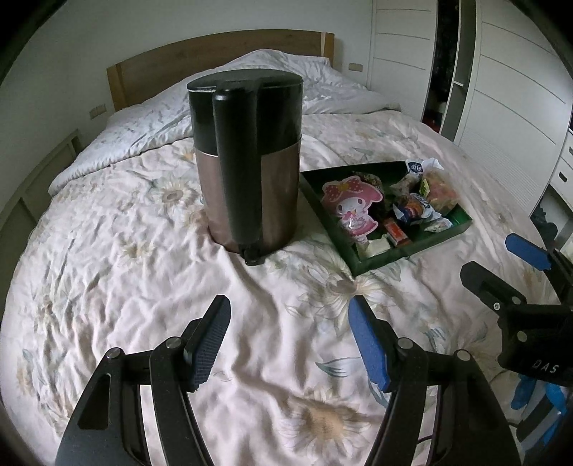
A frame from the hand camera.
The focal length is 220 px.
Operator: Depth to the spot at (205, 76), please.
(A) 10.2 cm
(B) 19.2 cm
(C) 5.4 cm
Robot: (B) 19.2 cm
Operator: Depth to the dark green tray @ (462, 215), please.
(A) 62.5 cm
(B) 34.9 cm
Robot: (B) 34.9 cm
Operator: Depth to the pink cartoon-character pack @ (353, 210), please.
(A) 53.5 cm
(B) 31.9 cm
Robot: (B) 31.9 cm
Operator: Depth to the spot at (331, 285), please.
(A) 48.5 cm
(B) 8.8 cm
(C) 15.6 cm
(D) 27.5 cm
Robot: (D) 27.5 cm
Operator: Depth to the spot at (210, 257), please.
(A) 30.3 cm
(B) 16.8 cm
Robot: (A) 30.3 cm
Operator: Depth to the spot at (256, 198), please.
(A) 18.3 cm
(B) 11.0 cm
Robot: (A) 18.3 cm
